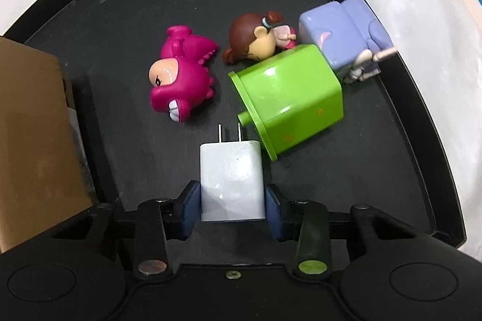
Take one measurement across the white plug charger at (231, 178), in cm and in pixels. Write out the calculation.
Physical size ≈ 4.0 cm
Endpoints: (230, 141), (233, 220)
Apparent size = √((233 - 230)² + (220 - 141)²) = 79 px
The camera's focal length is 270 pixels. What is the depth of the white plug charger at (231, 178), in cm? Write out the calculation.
Depth = focal length · physical size / apparent size = 270 · 4.0 / 79 = 13.7 cm
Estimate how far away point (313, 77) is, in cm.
13.3
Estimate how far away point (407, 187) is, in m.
0.153
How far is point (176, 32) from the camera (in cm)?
18.1
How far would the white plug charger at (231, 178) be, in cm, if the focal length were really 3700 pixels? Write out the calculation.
Depth = focal length · physical size / apparent size = 3700 · 4.0 / 79 = 187.3 cm
